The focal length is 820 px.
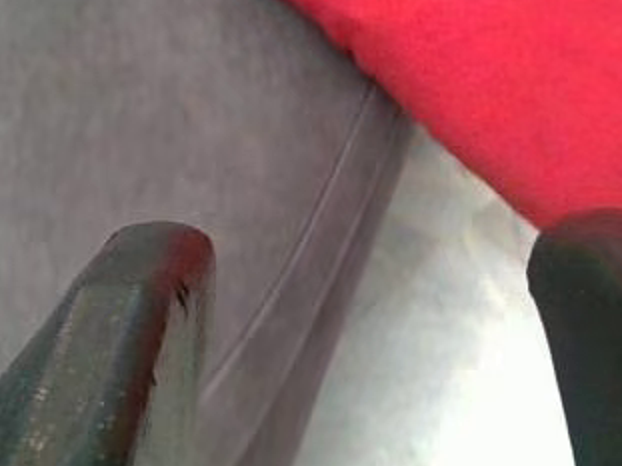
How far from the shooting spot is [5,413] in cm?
6.5

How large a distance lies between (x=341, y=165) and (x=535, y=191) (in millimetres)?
95

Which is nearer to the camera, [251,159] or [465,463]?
[251,159]

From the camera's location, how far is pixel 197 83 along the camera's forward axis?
0.329m

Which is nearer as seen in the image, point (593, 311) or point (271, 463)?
point (593, 311)

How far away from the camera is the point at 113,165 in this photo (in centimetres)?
30.5

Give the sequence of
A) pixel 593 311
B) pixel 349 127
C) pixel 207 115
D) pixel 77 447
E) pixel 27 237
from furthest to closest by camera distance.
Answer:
1. pixel 349 127
2. pixel 207 115
3. pixel 27 237
4. pixel 593 311
5. pixel 77 447

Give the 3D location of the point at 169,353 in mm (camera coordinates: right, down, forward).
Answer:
(-13, 11, 74)

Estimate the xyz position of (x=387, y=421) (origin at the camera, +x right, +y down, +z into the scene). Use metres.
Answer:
(0.069, 0.171, 0.746)

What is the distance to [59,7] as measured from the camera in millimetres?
306

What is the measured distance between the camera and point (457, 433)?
0.738 m

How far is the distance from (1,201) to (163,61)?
3.29 inches

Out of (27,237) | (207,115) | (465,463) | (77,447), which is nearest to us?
(77,447)

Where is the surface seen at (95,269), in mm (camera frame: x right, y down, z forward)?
(-22, 4, 83)

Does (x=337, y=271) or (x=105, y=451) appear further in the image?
(x=337, y=271)

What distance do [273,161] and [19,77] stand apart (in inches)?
4.41

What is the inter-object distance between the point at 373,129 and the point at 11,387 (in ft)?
1.156

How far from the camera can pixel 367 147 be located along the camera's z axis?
0.407m

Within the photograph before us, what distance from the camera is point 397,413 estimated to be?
2.456 feet

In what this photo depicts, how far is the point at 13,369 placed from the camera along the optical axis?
0.069 m

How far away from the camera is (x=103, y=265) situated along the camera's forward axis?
84mm

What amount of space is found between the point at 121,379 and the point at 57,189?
24.2 cm

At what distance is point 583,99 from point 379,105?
0.391 ft
